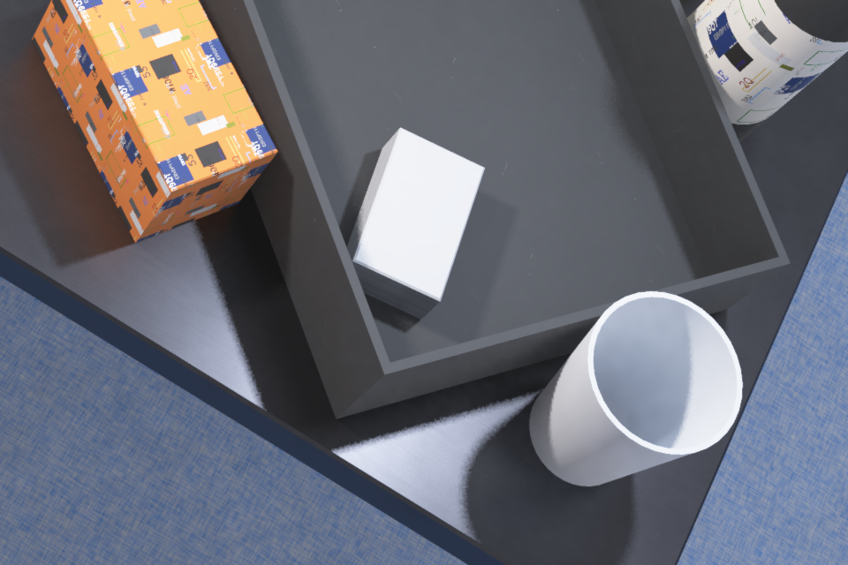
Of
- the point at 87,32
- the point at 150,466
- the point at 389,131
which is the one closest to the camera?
the point at 87,32

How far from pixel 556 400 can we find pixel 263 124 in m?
0.21

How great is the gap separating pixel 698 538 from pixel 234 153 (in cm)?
108.0

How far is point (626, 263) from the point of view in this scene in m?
1.38

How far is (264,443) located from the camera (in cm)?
208.6

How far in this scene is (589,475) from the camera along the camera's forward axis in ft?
4.26

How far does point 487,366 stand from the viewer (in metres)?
1.30

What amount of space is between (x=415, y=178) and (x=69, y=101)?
0.19 metres

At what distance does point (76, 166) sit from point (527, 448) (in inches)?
11.44

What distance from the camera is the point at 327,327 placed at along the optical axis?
126.9 centimetres

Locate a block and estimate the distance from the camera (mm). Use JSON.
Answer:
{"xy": [412, 222], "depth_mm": 1306}

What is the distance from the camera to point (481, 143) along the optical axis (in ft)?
4.52

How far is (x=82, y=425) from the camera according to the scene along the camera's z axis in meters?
2.03

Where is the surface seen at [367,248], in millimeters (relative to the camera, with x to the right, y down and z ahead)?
(-31, -18, 1290)

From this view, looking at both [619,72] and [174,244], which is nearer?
[174,244]

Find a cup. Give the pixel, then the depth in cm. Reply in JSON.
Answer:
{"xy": [644, 386], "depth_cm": 132.6}

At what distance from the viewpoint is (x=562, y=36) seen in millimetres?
1425

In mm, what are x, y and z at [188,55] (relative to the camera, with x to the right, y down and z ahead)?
(-123, -118, 1247)

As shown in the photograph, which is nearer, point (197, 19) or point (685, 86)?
point (197, 19)
